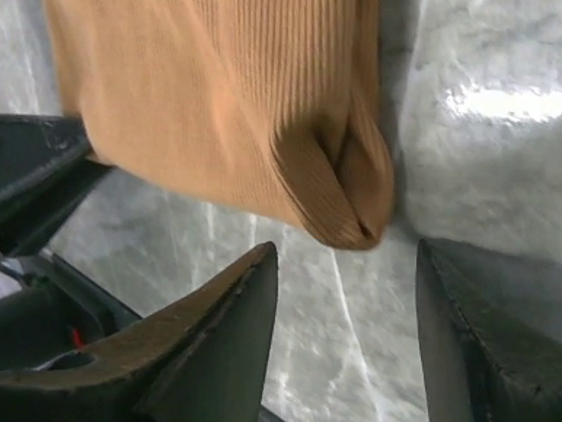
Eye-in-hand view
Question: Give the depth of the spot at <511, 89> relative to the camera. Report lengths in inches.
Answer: ~4.4 in

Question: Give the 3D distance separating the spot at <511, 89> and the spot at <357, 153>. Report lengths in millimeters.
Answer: ~44 mm

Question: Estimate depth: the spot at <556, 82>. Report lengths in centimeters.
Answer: ~10.2 cm

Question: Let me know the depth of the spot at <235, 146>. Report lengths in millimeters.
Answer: ~166 mm

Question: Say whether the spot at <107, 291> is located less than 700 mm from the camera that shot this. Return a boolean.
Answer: True

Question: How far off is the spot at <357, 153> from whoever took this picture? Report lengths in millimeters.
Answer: ~144 mm

